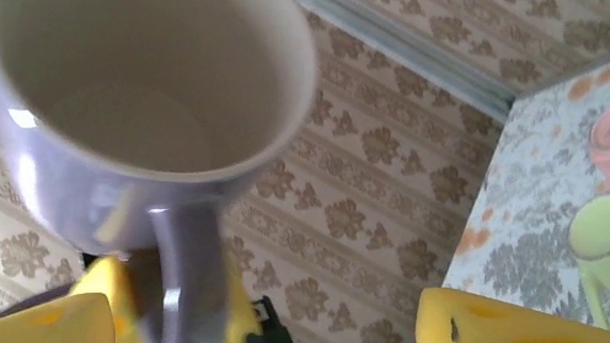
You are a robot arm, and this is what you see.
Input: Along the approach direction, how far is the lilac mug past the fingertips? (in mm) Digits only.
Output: 103
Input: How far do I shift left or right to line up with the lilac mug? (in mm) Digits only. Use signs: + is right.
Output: -42
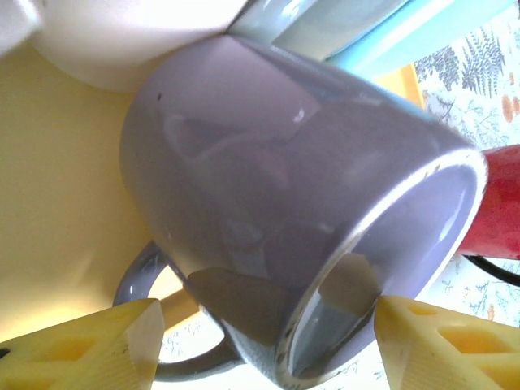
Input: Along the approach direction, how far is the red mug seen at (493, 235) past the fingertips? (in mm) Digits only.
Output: 120
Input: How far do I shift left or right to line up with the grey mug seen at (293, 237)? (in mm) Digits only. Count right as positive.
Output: 4
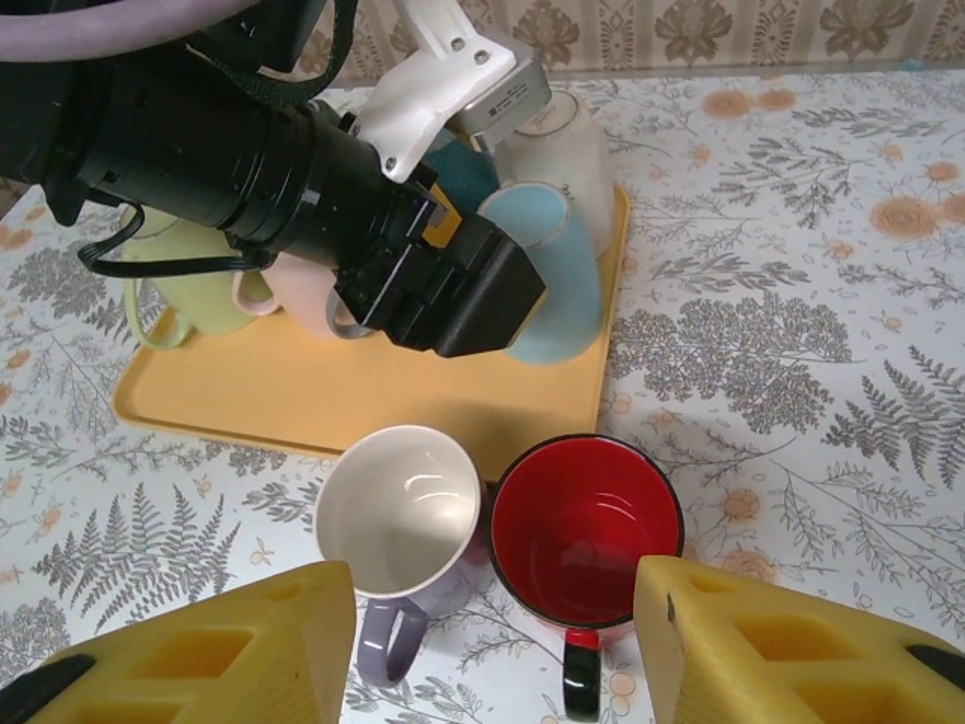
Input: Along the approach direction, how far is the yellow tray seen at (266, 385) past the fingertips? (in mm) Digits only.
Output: 334
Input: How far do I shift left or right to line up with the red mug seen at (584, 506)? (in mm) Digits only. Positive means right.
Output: 57
